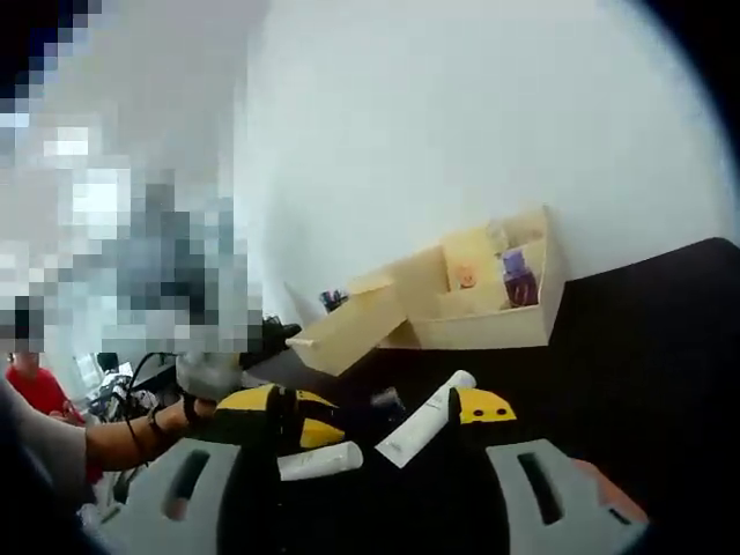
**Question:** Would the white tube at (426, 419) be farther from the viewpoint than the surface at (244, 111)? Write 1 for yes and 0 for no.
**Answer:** 0

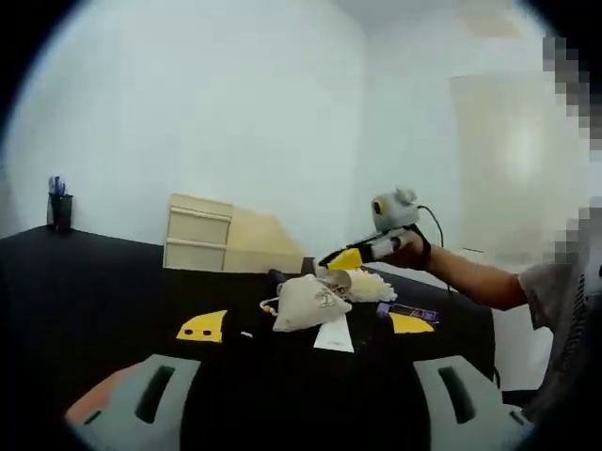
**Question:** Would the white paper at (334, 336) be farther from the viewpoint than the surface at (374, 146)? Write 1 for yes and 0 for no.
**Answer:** 0

